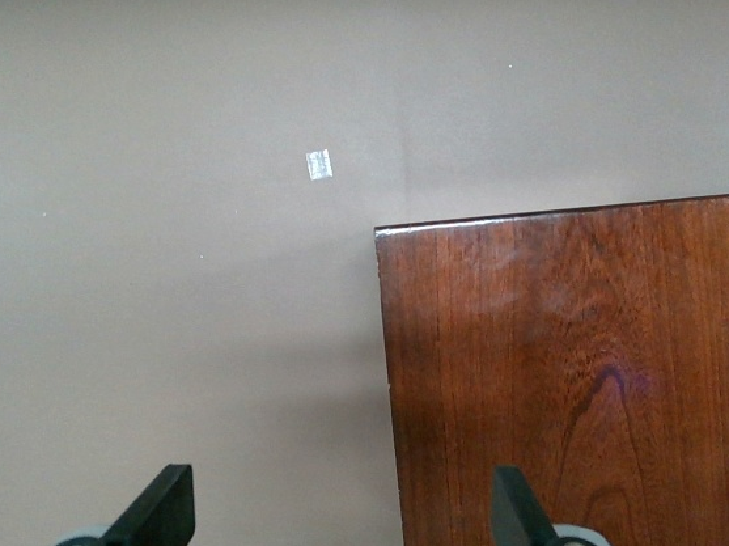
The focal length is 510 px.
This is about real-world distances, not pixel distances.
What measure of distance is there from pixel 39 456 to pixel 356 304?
421 millimetres

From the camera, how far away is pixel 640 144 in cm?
54.1

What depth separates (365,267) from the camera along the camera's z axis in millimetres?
566

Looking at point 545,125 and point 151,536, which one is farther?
point 545,125

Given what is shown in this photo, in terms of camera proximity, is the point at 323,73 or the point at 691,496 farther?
the point at 323,73

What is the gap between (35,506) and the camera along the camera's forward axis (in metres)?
0.606

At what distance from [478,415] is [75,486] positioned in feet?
1.689

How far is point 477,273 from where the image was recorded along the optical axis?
13.83 inches

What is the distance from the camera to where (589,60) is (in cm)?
53.7

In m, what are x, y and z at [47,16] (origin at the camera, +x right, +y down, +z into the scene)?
(-0.343, -0.278, 0.559)

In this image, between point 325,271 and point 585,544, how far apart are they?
47.8 centimetres

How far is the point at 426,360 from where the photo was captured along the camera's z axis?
0.357 m

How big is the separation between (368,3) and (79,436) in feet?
1.939

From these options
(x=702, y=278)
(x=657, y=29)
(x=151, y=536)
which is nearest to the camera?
(x=151, y=536)

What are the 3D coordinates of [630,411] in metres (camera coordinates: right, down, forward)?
(0.190, 0.099, 0.354)

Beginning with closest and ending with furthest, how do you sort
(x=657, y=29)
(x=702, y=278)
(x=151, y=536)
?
1. (x=151, y=536)
2. (x=702, y=278)
3. (x=657, y=29)

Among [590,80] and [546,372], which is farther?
[590,80]

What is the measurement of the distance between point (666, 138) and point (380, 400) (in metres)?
0.425

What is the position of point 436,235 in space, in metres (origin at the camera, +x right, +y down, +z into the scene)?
(0.050, -0.026, 0.351)

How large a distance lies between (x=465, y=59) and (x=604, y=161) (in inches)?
7.31

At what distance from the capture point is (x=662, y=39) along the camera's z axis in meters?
0.531

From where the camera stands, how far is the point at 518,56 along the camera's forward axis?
1.771 feet

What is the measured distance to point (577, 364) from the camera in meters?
0.353
